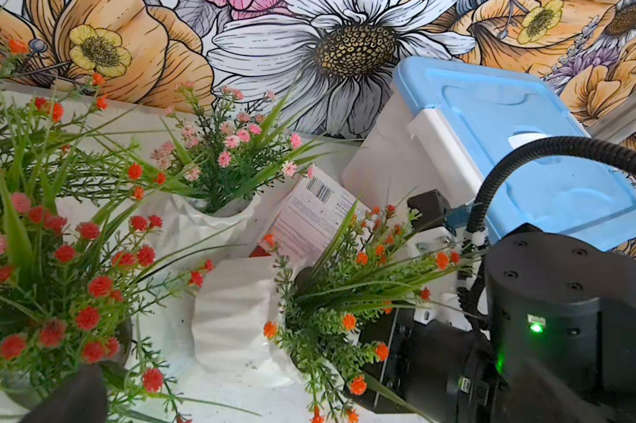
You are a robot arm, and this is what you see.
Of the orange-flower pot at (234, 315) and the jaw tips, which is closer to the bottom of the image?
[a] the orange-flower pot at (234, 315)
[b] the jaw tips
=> b
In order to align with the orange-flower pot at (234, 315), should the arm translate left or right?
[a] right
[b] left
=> b
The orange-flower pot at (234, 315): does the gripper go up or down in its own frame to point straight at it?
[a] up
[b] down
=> b
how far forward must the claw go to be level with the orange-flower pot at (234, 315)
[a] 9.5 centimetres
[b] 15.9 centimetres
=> b
